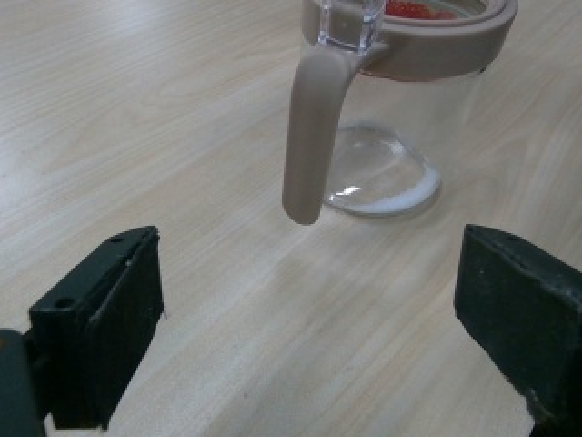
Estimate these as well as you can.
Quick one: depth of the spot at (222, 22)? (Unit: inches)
About 13.6 in.
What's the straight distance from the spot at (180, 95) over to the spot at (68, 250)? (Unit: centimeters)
I get 13.5 cm.
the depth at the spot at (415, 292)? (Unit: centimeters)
Close to 17.3 cm.
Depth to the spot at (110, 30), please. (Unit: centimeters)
It's about 32.4 cm away.
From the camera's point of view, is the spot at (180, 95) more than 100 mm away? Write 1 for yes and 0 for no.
1
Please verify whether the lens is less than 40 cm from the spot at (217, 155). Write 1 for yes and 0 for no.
1
